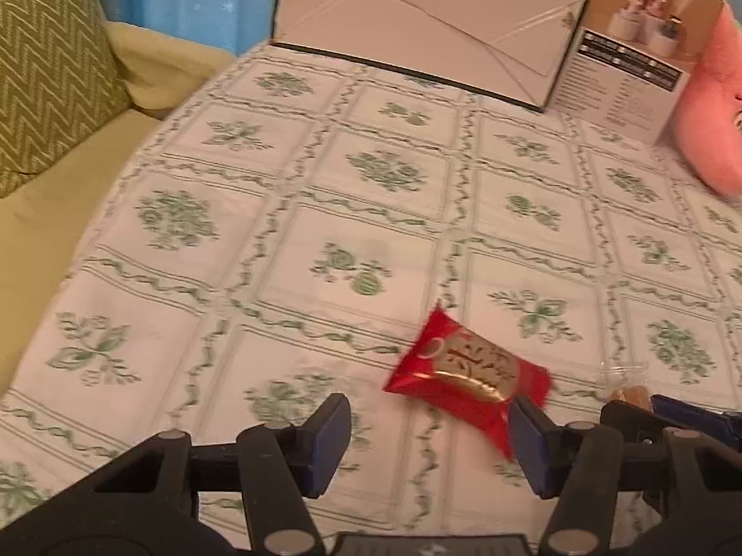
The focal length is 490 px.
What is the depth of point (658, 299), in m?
0.29
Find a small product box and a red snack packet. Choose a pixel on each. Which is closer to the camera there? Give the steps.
Small product box: pixel (647, 21), depth ≈ 37.0 cm
Red snack packet: pixel (453, 367), depth ≈ 19.1 cm
Compare the depths: 19.1 < 37.0
Closer to the camera: red snack packet
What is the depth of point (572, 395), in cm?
22.7
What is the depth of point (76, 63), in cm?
66.7
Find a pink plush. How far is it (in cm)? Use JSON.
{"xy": [723, 106], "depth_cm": 41.6}
